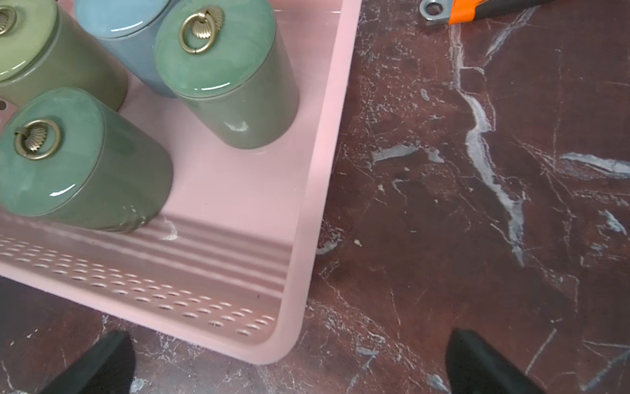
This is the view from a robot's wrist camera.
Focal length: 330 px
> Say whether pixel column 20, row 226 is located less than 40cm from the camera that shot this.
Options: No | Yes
Yes
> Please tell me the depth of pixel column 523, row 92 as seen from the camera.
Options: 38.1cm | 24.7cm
24.7cm
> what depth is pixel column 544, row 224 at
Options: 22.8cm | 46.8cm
22.8cm
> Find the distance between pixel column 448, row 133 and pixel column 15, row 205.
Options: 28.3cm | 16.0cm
28.3cm
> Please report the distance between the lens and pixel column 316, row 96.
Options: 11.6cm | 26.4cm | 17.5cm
26.4cm
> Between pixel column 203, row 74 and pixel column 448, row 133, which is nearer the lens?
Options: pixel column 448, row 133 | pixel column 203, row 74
pixel column 203, row 74
